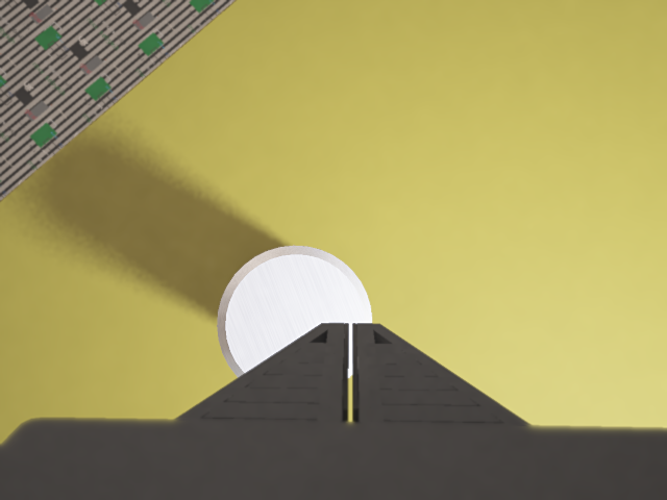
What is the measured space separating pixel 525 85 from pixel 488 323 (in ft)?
0.585

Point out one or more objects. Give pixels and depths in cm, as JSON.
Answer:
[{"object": "can", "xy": [286, 303], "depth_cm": 19.0}]

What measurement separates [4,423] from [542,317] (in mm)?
368

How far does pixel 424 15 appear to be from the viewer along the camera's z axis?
1.091 feet

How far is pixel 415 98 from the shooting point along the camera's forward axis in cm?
32.8

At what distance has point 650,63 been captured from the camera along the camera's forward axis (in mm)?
350

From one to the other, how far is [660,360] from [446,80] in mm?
261

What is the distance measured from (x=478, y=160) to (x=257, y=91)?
0.166 meters

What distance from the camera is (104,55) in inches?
46.90

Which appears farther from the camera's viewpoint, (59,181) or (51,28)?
(51,28)

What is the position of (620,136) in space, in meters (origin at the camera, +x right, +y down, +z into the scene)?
(0.218, -0.086, 0.344)

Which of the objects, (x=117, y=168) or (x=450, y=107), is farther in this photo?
(x=450, y=107)

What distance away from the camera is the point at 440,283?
323mm

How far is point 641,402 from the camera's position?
1.098ft

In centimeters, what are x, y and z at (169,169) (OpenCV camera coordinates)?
(-11.1, -5.5, 30.7)

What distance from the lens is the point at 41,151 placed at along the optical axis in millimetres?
1161

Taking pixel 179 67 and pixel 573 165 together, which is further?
pixel 573 165

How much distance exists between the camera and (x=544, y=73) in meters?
0.340
